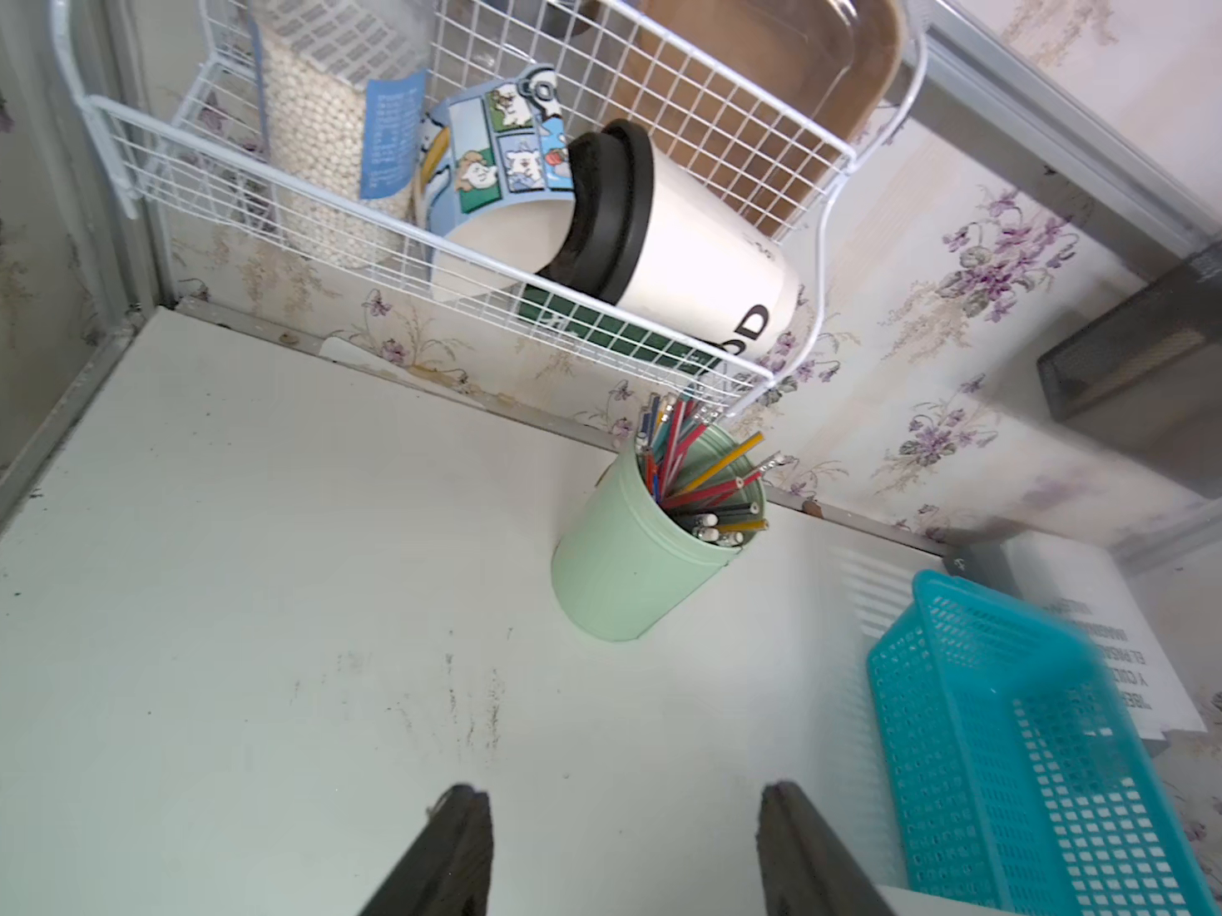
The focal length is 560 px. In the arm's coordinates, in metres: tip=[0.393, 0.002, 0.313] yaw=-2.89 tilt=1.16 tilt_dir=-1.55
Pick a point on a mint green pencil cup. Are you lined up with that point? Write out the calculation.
Mint green pencil cup: at (626, 563)
Where the gripper would land if it went straight down: (381, 899)
Gap right in the image ≈ 0.099 m
Gap up in the image ≈ 0.173 m
Image right, in the arm's axes = (cos(yaw), sin(yaw)) = (cos(-2.89), sin(-2.89)) = (-0.969, -0.249)
Image up, in the arm's axes = (-sin(yaw), cos(yaw)) = (0.249, -0.969)
Move = gap right × image right + gap up × image up = 0.099 × (-0.969, -0.249) + 0.173 × (0.249, -0.969) = (-0.053, -0.192) m
Target = tip + move = (0.393, 0.002) + (-0.053, -0.192) = (0.340, -0.190) m
Distance to move = √((-0.053)² + (-0.192)²) = 0.199 m
Lined up (within 0.02 m)? 0.199 ≥ 0.02, so no
